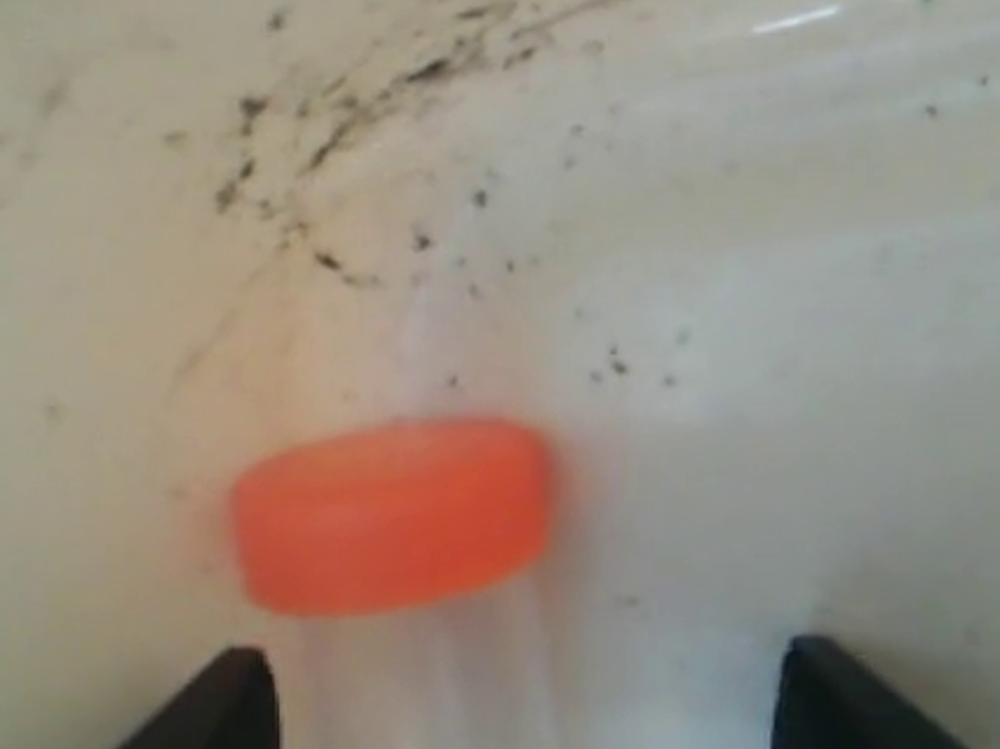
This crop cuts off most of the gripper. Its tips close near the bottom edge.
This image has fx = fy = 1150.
Input: Given the wrist camera frame, should the end effector be moved up or down to point directly at the orange-capped tube at pixel (390, 515)?
Options: down | up
Output: up
Input: Do we move right or left to line up with the orange-capped tube at pixel (390, 515)?
Options: right | left
Output: left
